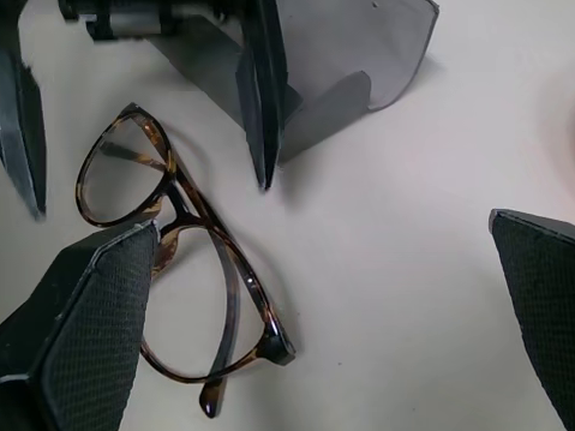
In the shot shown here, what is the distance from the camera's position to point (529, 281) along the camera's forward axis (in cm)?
8.8

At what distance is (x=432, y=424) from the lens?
6.04 inches

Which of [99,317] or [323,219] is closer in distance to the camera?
[99,317]

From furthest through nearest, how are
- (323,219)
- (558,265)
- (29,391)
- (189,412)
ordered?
(323,219) → (189,412) → (558,265) → (29,391)

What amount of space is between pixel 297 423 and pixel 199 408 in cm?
3.1

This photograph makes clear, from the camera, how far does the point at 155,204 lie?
19.7 centimetres

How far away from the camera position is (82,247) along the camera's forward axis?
3.01 inches

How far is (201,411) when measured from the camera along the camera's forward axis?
0.152 metres

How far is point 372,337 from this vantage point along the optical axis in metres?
0.172

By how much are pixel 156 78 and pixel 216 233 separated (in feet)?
0.346

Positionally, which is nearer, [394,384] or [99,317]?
[99,317]

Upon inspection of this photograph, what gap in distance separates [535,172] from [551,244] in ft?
0.556

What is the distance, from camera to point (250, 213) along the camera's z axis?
20.0 centimetres

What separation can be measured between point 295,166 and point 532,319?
14.4 centimetres

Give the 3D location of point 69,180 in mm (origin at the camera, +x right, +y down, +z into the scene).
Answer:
(-94, -15, 202)

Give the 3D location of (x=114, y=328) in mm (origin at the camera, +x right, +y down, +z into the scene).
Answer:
(-28, 18, 76)

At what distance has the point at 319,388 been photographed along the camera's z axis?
0.160m

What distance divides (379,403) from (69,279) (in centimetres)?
12.1

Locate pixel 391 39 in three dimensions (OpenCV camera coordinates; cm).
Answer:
(5.4, -9.1, 24.3)

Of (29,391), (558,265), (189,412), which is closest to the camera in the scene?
(29,391)

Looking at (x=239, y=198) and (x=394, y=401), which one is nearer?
(x=394, y=401)

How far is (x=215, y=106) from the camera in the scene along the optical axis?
23.9 centimetres
